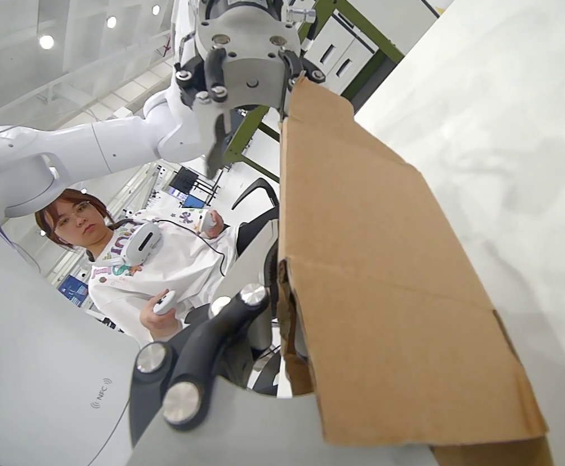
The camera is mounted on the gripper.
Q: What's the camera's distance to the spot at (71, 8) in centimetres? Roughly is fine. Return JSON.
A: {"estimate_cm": 378}
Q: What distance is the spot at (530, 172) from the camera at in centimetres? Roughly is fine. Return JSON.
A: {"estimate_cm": 18}
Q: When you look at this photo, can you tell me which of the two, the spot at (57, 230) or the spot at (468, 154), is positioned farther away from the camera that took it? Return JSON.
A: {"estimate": "spot at (57, 230)"}
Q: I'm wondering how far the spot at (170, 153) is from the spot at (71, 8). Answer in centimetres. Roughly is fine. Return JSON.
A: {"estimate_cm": 564}
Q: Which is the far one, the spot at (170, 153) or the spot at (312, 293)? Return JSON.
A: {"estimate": "spot at (170, 153)"}
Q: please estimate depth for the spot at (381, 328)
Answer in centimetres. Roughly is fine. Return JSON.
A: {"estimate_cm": 7}
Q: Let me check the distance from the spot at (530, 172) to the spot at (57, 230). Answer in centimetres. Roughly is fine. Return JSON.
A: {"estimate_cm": 110}
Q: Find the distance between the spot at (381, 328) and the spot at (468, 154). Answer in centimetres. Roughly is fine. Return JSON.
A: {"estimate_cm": 25}
